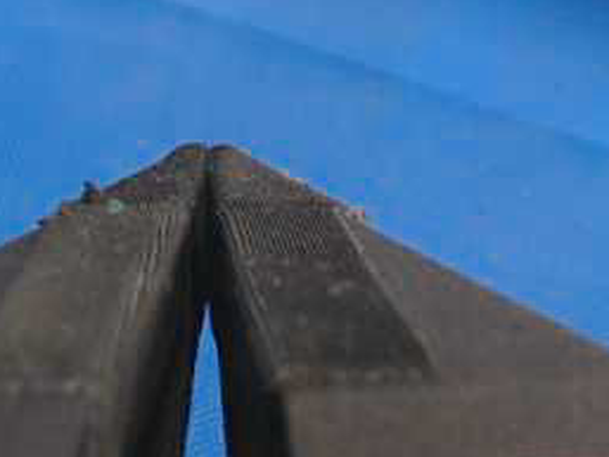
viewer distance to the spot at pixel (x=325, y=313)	9.4 cm
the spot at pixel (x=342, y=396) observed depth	7.9 cm
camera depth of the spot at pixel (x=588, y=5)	31.9 cm
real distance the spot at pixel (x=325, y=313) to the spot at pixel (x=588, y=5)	23.8 cm
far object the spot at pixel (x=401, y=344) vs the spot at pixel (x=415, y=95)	the spot at pixel (x=415, y=95)
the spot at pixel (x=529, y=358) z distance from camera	8.5 cm
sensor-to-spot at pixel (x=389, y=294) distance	9.9 cm
